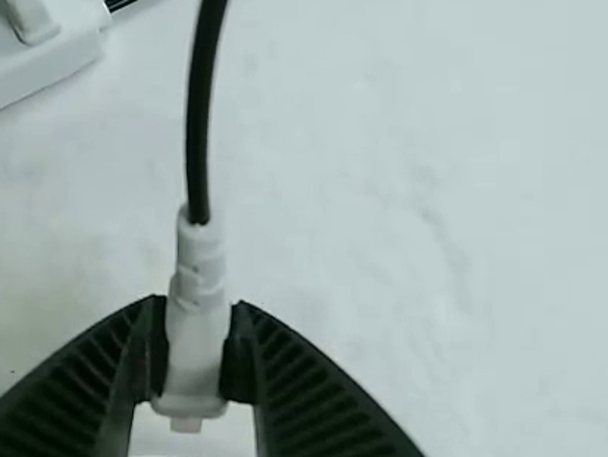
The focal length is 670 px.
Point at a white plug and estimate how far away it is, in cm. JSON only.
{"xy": [196, 306], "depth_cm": 12.1}
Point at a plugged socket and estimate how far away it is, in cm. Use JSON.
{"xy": [3, 71], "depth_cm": 21.7}
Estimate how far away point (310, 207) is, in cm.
21.5
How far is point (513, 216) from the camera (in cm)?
20.9
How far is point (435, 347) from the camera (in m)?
0.198
